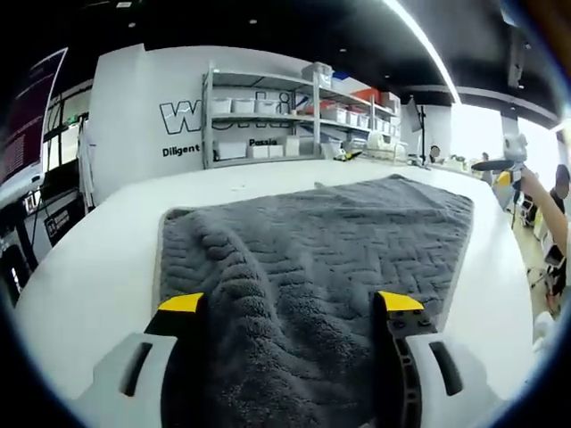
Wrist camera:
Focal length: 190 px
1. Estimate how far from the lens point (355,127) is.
304.9 centimeters or so.
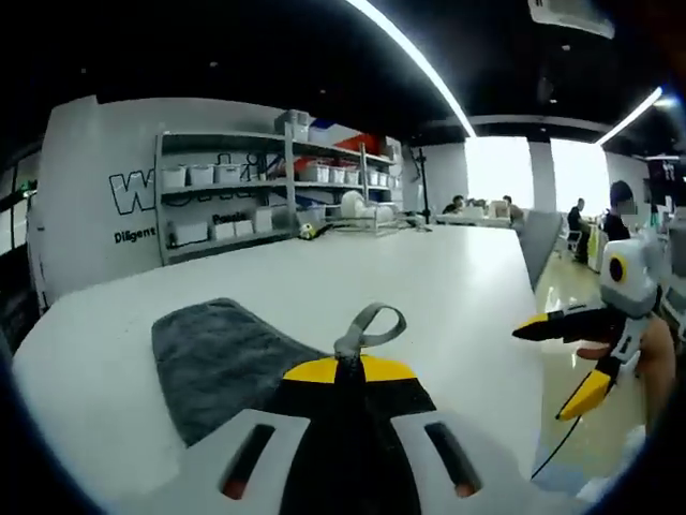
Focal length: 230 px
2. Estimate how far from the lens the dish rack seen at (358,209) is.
126.0 centimeters or so.
